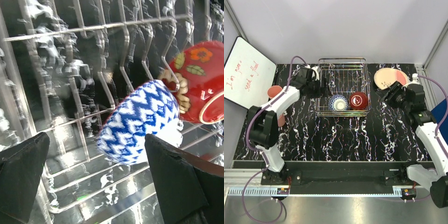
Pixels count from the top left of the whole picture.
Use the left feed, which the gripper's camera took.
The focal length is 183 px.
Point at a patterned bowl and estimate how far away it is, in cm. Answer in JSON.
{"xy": [139, 122], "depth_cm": 17.5}
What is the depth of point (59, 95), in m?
0.250
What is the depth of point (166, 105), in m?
0.184
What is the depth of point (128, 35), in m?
0.278
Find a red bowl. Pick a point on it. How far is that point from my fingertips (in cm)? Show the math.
Where the fingertips would meet: pixel (95, 137), depth ≈ 14.9 cm
Red bowl: pixel (209, 82), depth ≈ 20.7 cm
Forward = object depth − fingertip depth = 20.7 − 14.9 = 5.8 cm
Right of the fingertips ≈ 13.0 cm
Down from the fingertips ≈ -5.6 cm
Distance = √(forward² + right² + down²) = √(5.8² + 13.0² + (-5.6)²) = 15.3 cm
